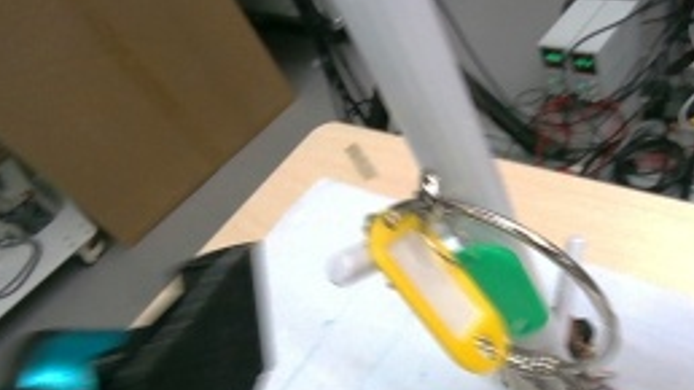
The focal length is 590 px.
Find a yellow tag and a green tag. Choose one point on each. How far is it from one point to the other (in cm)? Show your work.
Yellow tag: pixel (439, 286), depth: about 14.4 cm
Green tag: pixel (507, 283), depth: about 15.1 cm
Gap in the image plane: about 1.7 cm
Depth gap = 15.1 - 14.4 = 0.7 cm
Straight-line distance = sqrt(gap in the image plane^2 + depth gap^2) = sqrt(1.7^2 + 0.7^2) = 1.8 cm
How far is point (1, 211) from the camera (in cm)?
178.0
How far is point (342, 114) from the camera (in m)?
1.21
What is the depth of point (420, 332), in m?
0.39
